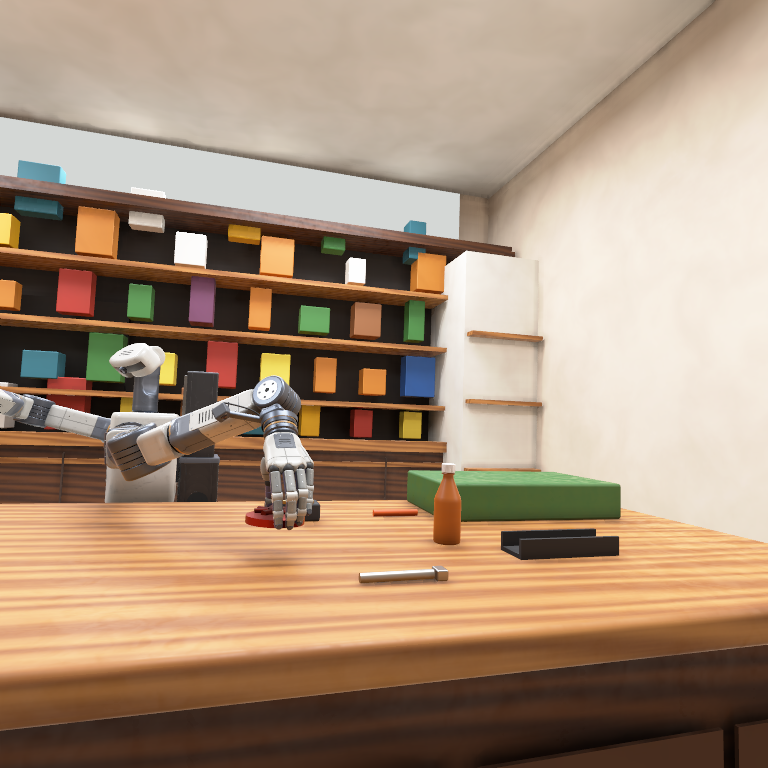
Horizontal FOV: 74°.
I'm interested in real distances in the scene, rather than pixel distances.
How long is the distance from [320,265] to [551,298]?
1.865 meters

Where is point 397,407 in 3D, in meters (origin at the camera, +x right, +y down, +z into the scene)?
(0.105, 0.183, 3.945)

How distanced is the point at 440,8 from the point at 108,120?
2.616 metres

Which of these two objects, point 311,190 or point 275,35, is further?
point 311,190

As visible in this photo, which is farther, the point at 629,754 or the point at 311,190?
the point at 311,190

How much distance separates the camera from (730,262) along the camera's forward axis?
7.881 ft

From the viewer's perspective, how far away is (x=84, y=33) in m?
2.931

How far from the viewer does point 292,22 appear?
2.795m

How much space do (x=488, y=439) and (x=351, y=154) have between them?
100.45 inches

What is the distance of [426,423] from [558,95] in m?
2.595

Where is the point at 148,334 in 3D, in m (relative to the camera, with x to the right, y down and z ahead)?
(-1.720, -0.362, 3.707)

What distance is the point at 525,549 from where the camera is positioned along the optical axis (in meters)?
0.868

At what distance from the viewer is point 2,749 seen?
0.488m

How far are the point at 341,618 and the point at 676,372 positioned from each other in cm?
263.9

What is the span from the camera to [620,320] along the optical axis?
3086mm

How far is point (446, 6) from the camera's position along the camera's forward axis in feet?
8.701

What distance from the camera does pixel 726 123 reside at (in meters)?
2.462

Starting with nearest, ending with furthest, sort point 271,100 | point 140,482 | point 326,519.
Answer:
1. point 326,519
2. point 140,482
3. point 271,100

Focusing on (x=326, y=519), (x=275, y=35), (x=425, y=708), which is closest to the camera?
(x=425, y=708)

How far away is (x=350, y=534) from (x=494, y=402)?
9.277 ft

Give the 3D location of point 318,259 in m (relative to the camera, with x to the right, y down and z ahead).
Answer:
(-0.545, -1.036, 4.223)

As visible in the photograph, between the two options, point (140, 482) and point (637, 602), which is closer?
point (637, 602)

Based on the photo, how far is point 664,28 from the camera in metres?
2.747
